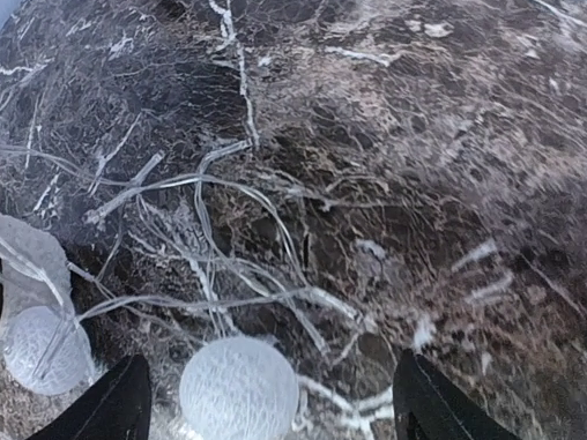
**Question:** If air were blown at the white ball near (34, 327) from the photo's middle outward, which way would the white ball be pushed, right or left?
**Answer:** Left.

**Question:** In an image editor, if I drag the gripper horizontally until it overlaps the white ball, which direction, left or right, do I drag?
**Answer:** Left.

